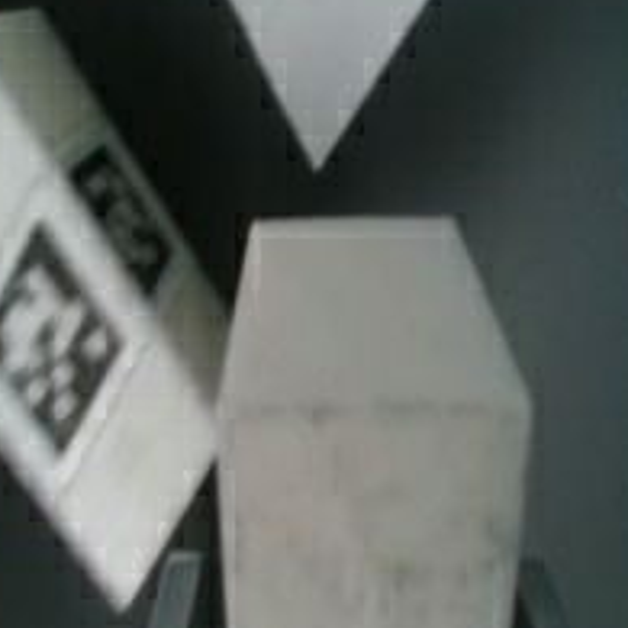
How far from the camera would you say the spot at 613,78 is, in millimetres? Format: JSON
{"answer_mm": 123}
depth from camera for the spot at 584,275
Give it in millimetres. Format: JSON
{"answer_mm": 132}
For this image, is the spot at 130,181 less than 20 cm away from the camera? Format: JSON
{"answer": true}
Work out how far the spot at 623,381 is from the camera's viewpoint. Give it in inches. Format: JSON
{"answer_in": 5.4}
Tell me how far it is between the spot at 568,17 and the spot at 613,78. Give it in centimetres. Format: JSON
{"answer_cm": 1.5}
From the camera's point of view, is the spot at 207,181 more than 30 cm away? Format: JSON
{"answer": false}
